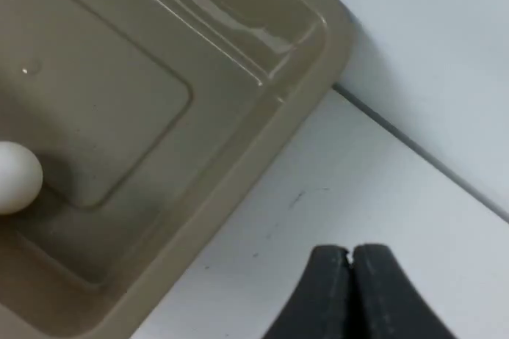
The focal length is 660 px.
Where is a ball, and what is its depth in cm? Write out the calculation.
Location: (3, 174)
Edge pixels: (1, 141), (1, 214)
Span in the image = 214 - 141 = 73 px
Real span ≈ 3.8 cm
Depth = focal length × real span / span in the image = 660 × 3.8 / 73 = 34.4 cm
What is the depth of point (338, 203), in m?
0.415
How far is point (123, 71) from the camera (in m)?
0.404
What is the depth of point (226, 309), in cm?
38.2
